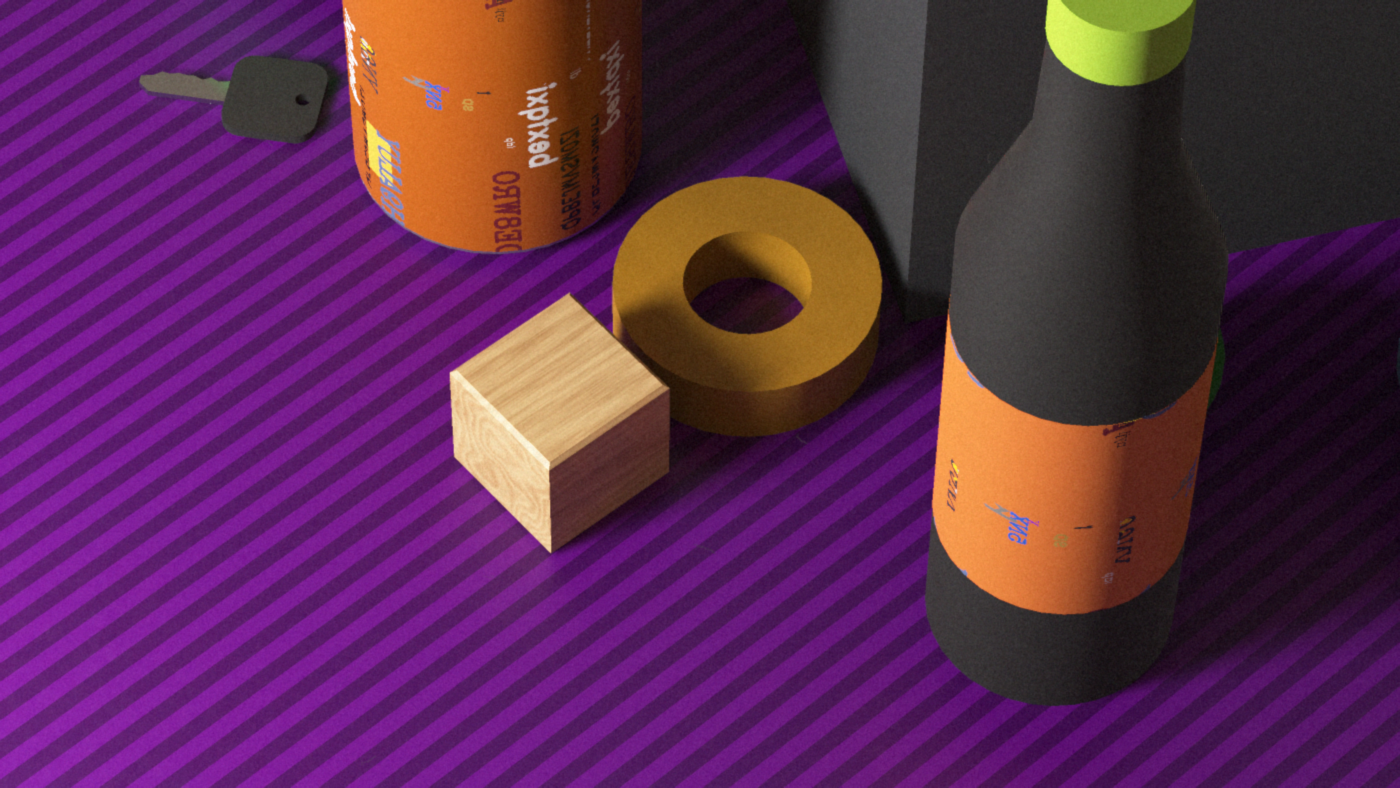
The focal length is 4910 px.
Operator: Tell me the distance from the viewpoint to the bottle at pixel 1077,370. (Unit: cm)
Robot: 105.7 cm
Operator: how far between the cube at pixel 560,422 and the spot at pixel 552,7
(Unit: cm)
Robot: 9.9 cm
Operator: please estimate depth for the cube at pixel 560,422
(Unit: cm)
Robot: 116.8 cm
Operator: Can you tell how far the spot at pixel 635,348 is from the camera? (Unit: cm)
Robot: 120.7 cm
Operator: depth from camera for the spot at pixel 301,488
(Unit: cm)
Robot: 120.2 cm
